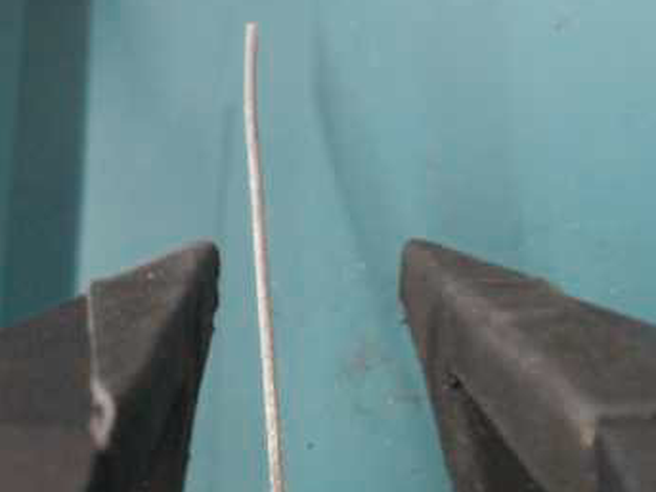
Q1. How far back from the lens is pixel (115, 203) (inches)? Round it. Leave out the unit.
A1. 9

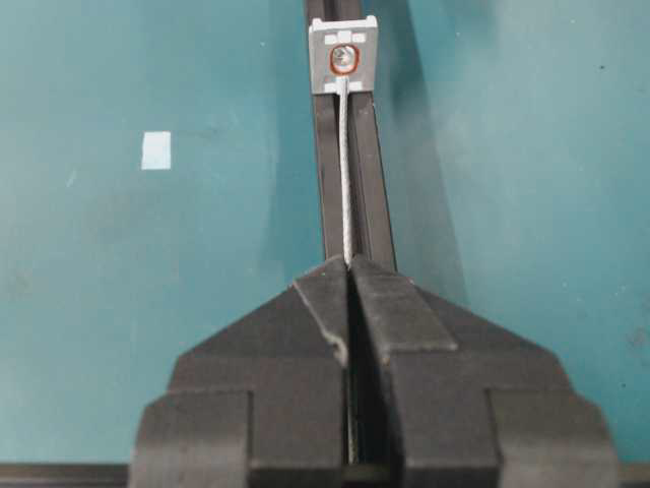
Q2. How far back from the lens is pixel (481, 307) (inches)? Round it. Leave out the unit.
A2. 9

